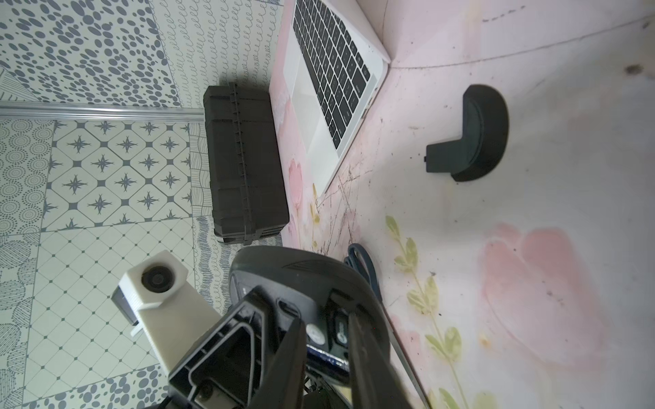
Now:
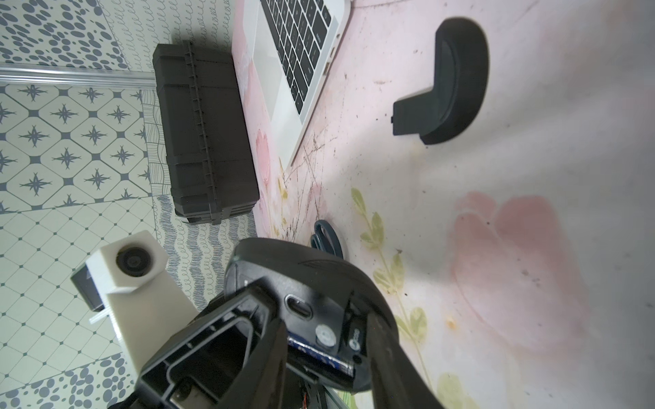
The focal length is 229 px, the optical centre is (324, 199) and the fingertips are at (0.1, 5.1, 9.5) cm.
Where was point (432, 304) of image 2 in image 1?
[465, 323]
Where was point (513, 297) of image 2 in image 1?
[540, 315]
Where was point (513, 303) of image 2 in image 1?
[542, 321]
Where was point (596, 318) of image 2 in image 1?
[615, 334]
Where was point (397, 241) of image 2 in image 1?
[431, 264]
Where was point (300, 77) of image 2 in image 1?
[339, 118]
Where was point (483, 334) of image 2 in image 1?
[516, 351]
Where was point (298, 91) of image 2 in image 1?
[336, 130]
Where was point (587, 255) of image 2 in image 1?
[603, 278]
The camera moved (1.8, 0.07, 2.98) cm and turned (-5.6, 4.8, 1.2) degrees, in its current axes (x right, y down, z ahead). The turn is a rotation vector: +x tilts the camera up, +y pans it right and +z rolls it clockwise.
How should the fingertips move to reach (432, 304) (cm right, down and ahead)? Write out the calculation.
Same point in image 1: (465, 323)
Lens distortion: small
Corrected for the turn = (465, 323) rotated by (5.6, -4.8, -1.2) degrees = (436, 288)
Parallax in y = 288 − 304 = -16 px
Pixels from centre = 288 − 199 = 89 px
Depth = (focal length × move down − pixels from centre × move ahead) / parallax = (229 × 0.07 − 89 × 2.98) / (-16) = (16.03 − 265.22) / (-16) = -249.19 / (-16) = 15.6 cm
Right of the camera ≈ 7.3 cm
Down from the camera ≈ 6.7 cm
Offset = (right, down, depth) − fingertips = (7.3, 6.7, 15.6) − (0.1, 5.1, 9.5) = (7.2, 1.6, 6.1) cm
If I closed now, would that point be between the fingertips? no
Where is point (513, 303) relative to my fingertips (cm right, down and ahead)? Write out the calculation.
Same point in image 1: (542, 321)
Lens distortion: small, but non-square pixels can throw off triangulation
Estimated depth ≈ 10.5 cm
Right of the camera ≈ 8.7 cm
Down from the camera ≈ 4.4 cm
Offset = (right, down, depth) − fingertips = (8.7, 4.4, 10.5) − (0.1, 5.1, 9.5) = (8.6, -0.7, 1.0) cm
If I closed now, would that point be between the fingertips? no
